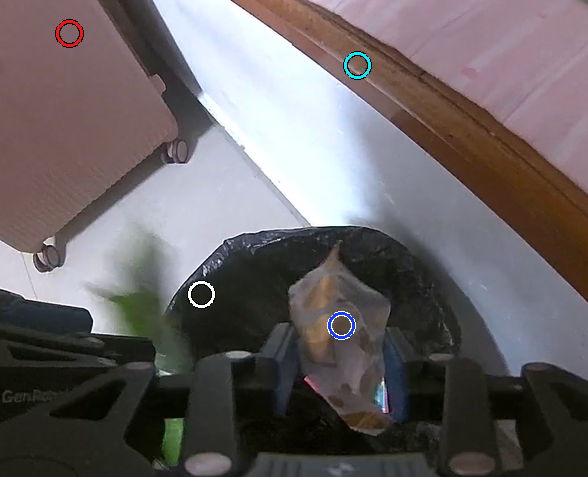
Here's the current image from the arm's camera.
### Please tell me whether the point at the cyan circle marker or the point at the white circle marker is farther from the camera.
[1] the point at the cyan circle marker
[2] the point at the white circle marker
2

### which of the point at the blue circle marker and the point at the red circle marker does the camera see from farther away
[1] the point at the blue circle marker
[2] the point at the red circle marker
2

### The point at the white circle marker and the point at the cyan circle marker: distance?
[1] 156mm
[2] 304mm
2

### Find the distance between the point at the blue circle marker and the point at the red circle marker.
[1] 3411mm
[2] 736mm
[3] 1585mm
2

